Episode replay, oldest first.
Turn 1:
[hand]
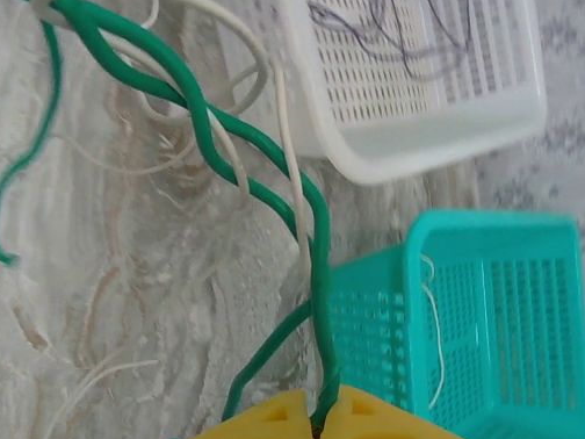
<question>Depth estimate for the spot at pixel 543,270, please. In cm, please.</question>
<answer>About 49.7 cm.</answer>
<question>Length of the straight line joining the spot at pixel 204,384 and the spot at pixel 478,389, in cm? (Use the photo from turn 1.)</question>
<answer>About 36.8 cm.</answer>
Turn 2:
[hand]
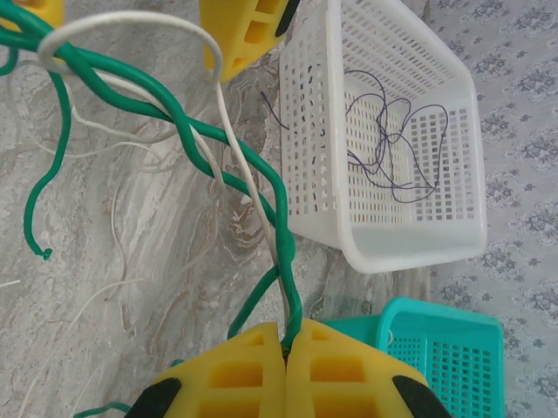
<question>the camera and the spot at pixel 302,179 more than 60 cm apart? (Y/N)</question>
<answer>N.</answer>
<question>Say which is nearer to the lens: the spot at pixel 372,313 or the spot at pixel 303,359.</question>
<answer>The spot at pixel 303,359.</answer>
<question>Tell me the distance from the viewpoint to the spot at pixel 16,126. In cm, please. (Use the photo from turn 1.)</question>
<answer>About 21.8 cm.</answer>
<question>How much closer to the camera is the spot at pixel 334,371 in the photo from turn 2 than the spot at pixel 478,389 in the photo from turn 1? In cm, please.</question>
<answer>43.2 cm.</answer>
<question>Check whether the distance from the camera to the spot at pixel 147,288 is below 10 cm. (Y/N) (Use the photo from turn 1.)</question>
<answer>N.</answer>
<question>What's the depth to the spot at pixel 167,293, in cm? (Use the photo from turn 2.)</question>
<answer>About 25.9 cm.</answer>
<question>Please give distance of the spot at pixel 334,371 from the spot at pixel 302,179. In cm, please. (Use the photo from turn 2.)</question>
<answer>About 24.4 cm.</answer>
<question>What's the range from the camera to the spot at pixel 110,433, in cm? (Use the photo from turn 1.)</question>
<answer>About 23.0 cm.</answer>
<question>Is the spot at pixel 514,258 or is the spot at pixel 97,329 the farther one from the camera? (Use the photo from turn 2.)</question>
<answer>The spot at pixel 514,258.</answer>
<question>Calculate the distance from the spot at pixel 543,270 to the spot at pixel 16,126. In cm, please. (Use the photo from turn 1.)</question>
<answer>About 50.8 cm.</answer>
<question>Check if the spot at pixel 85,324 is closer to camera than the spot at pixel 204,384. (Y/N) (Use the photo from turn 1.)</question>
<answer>Y.</answer>
